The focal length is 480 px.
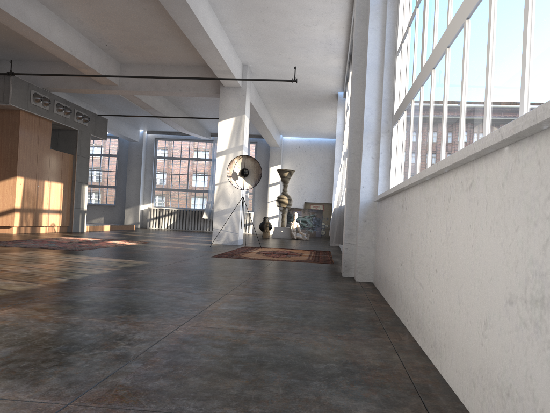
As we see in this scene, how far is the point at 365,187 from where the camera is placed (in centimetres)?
490

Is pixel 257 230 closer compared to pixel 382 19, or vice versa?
pixel 382 19

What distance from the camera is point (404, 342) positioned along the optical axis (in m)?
2.42

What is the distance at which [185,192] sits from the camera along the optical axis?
64.3 feet

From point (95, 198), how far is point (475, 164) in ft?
66.6

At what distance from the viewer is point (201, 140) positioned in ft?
64.2

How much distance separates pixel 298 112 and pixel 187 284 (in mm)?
11420

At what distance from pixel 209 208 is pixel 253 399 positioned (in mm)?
17711

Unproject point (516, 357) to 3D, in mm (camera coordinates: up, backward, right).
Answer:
(-348, -1181, 551)

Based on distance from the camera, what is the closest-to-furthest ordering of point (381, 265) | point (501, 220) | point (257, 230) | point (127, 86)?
point (501, 220) → point (381, 265) → point (127, 86) → point (257, 230)

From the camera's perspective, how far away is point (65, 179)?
40.4ft

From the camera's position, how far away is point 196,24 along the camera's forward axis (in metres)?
7.16

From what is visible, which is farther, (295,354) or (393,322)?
(393,322)

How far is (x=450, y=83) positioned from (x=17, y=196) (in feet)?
34.6

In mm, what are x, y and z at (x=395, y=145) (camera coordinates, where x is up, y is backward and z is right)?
(679, -4527, 954)

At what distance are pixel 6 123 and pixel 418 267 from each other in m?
10.8

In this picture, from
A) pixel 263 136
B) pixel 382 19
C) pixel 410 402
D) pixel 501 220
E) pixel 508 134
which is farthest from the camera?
pixel 263 136

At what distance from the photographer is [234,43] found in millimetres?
9237

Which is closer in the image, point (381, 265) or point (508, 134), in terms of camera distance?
point (508, 134)

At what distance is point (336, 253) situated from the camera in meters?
9.30

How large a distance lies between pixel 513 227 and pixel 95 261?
5.26 meters

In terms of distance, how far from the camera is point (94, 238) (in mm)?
9783

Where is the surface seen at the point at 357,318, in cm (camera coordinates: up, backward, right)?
(-63, -298, 39)
